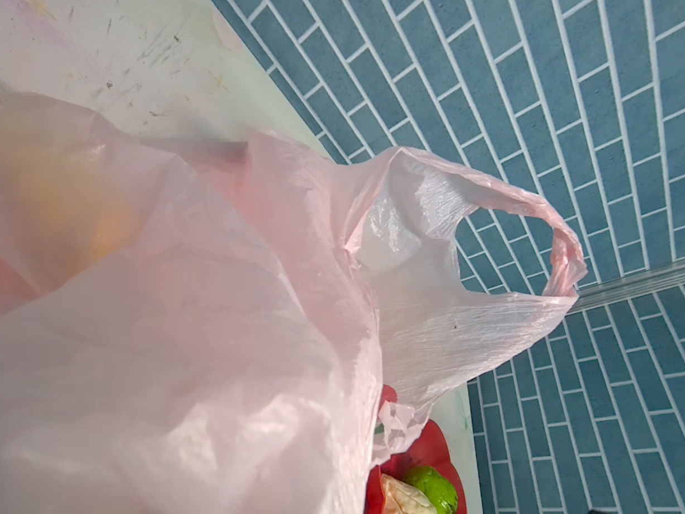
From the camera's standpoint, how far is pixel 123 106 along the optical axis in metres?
0.343

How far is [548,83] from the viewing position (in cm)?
63.2

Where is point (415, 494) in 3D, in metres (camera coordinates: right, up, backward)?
(0.087, -0.267, -0.431)

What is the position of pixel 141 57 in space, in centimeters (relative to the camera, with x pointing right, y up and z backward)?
(-20.4, 18.5, -38.6)

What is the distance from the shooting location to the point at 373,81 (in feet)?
2.086

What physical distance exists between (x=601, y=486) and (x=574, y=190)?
518 mm

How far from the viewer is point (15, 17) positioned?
11.35 inches

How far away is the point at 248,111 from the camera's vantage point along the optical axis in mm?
516

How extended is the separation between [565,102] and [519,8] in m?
0.157

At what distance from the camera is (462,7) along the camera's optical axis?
0.569 metres

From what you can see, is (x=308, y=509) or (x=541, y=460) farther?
(x=541, y=460)

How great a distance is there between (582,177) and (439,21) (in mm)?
367

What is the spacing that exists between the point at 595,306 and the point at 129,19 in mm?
1014

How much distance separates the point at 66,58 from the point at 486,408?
98.3 cm

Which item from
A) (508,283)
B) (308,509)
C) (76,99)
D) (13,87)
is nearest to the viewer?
(308,509)

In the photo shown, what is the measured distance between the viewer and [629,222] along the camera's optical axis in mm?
805

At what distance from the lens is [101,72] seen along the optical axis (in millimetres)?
336

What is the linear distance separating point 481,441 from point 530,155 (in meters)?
0.590

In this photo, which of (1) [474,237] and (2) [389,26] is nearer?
(2) [389,26]

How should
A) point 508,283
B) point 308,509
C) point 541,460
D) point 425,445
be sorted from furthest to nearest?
point 508,283 → point 541,460 → point 425,445 → point 308,509

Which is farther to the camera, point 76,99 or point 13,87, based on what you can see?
point 76,99

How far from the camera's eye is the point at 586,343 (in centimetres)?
89.8

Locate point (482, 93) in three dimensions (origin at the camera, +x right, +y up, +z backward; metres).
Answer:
(0.205, 0.223, -0.644)
